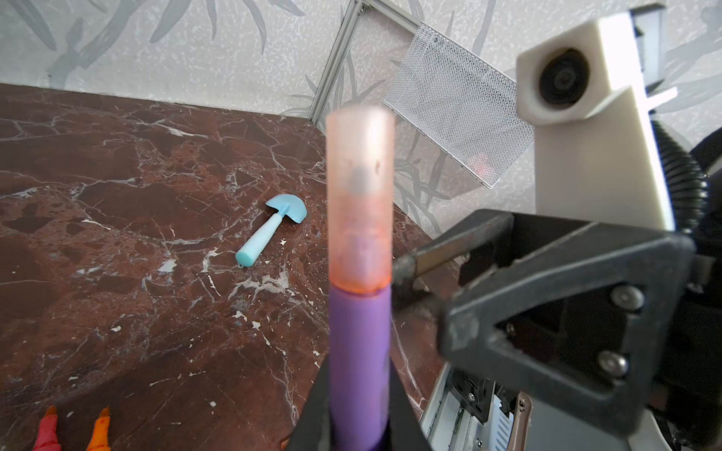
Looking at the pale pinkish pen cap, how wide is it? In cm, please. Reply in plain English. 1.4 centimetres, roughly.
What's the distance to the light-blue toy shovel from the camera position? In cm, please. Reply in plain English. The camera is 46.3 centimetres from the light-blue toy shovel.
